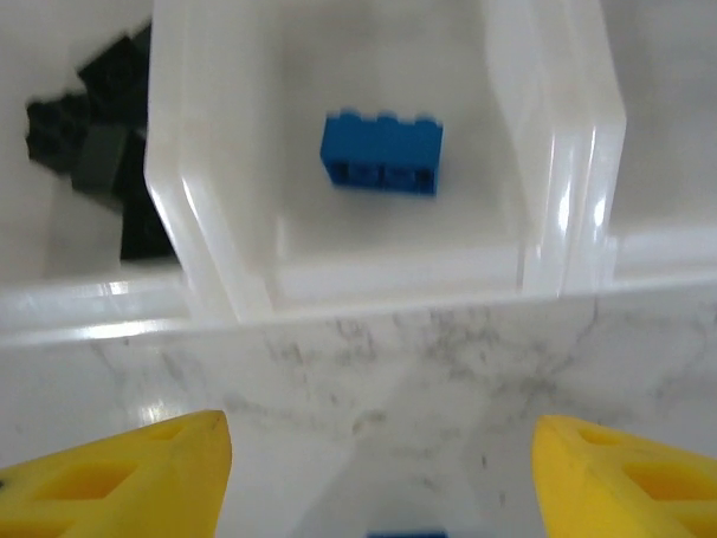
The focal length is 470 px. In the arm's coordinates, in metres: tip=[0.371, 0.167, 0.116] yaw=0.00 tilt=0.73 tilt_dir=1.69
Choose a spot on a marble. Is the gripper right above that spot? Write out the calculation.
Marble: pixel (385, 422)
Where the gripper would land: (410, 419)
Error right in the image ~ -0.010 m
Error up in the image ~ -0.002 m
Image right, in the arm's axes = (cos(yaw), sin(yaw)) = (cos(0.00), sin(0.00)) = (1.000, 0.000)
Image up, in the arm's axes = (-sin(yaw), cos(yaw)) = (0.000, 1.000)
Move = error right * image right + error up * image up = -0.010 * (1.000, 0.000) + (-0.002) * (0.000, 1.000) = (-0.010, -0.002) m
New position = tip + move = (0.371, 0.167) + (-0.010, -0.002) = (0.361, 0.165) m
Distance to move = sqrt((-0.010)**2 + (-0.002)**2) = 0.010 m
Lined up (within 0.02 m)? 0.010 < 0.02, so yes
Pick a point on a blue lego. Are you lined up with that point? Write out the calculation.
Blue lego: pixel (385, 154)
Where the gripper would land: (410, 419)
Error right in the image ~ -0.006 m
Error up in the image ~ 0.099 m
Image right, in the arm's axes = (cos(yaw), sin(yaw)) = (cos(0.00), sin(0.00)) = (1.000, 0.000)
Image up, in the arm's axes = (-sin(yaw), cos(yaw)) = (0.000, 1.000)
Move = error right * image right + error up * image up = -0.006 * (1.000, 0.000) + 0.099 * (0.000, 1.000) = (-0.006, 0.099) m
New position = tip + move = (0.371, 0.167) + (-0.006, 0.099) = (0.365, 0.266) m
Distance to move = sqrt((-0.006)**2 + 0.099**2) = 0.099 m
Lined up (within 0.02 m)? 0.099 >= 0.02, so no
